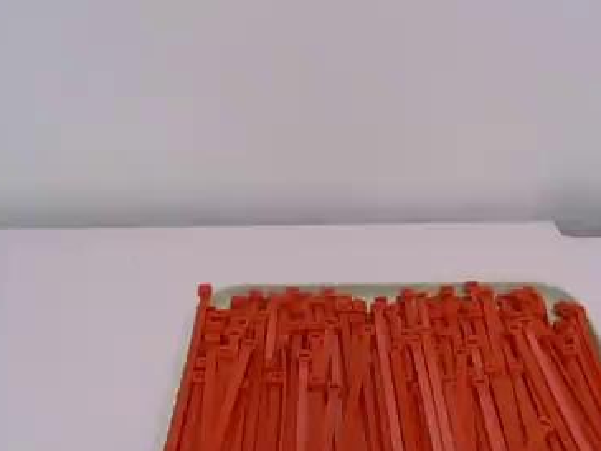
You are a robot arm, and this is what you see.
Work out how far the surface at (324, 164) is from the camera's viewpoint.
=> 573mm.
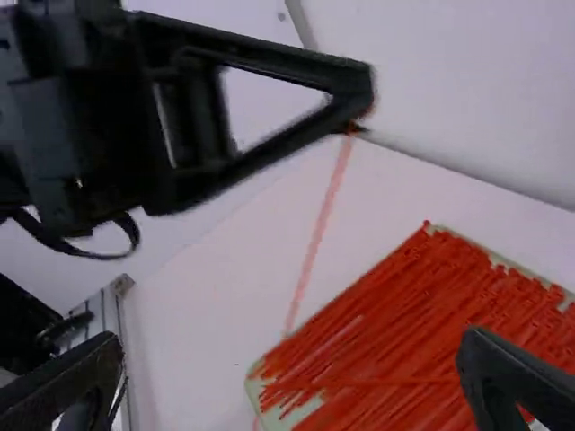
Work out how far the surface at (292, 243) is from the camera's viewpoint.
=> 671mm.
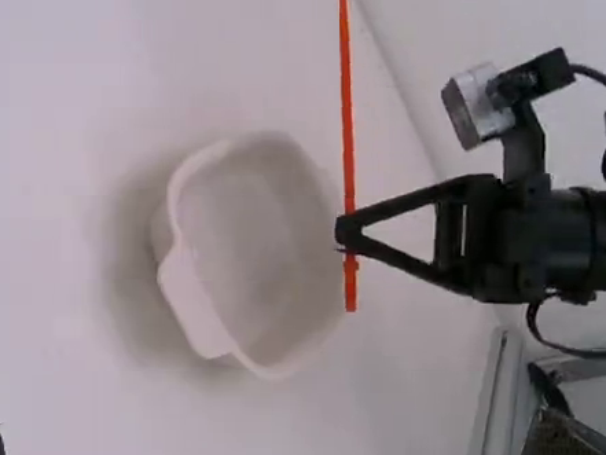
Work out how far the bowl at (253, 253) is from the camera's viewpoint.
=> 398mm.
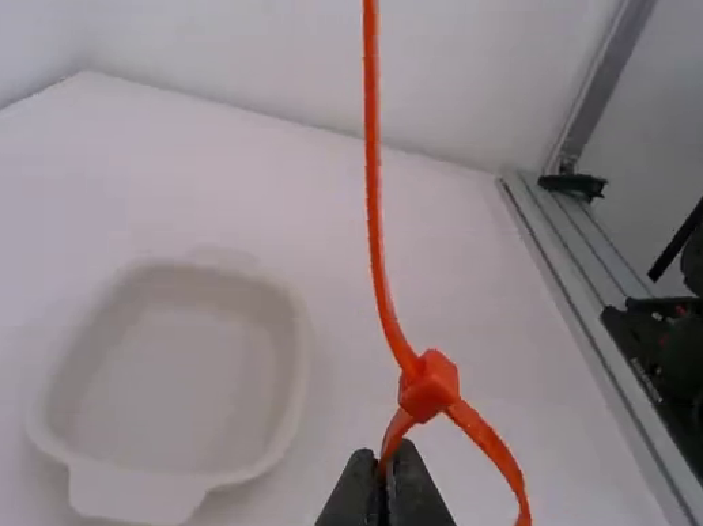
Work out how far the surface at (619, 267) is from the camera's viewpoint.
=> 622mm.
